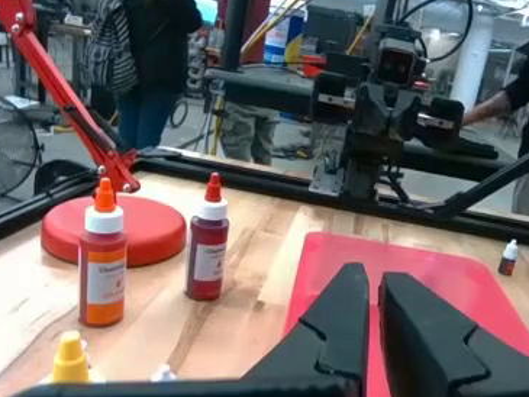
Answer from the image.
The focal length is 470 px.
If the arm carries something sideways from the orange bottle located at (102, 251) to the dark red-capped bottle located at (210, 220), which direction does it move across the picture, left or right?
right

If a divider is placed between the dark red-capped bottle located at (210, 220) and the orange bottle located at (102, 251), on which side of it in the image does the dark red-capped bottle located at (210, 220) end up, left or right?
right

